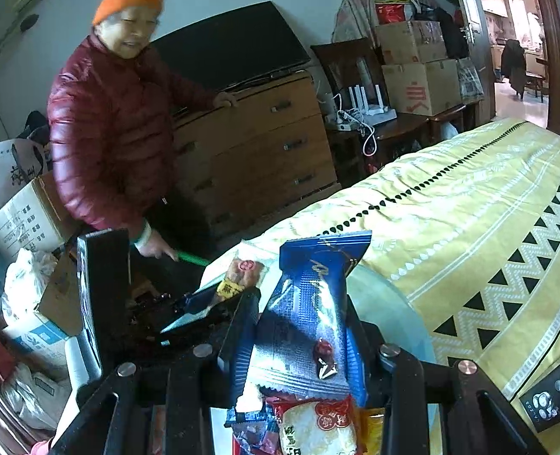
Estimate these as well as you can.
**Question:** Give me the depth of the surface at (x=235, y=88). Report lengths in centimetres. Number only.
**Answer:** 104.0

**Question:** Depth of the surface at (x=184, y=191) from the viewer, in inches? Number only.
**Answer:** 41.7

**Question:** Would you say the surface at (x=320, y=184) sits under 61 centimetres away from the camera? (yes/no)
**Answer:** no

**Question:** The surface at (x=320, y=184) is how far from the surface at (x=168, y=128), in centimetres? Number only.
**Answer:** 78.2

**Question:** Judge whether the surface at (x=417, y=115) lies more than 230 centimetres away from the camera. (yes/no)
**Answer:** no

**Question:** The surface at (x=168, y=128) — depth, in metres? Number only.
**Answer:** 0.711

